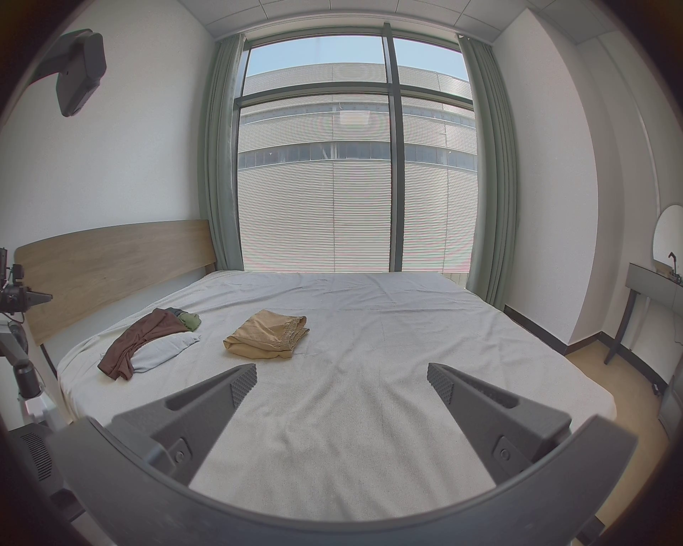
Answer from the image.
Query: What's the depth to point x=333, y=127?
Result: approximately 1.29 metres
Query: Depth of point x=327, y=180 from the viewer?
Result: approximately 1.41 metres
Query: Estimate the distance between the camera and point x=325, y=397.
Result: approximately 0.38 metres
Query: how far is point x=325, y=397 from point x=173, y=311 in real life
Result: approximately 0.77 metres
Query: What is the distance between the camera and point x=422, y=183?
Result: approximately 1.32 metres
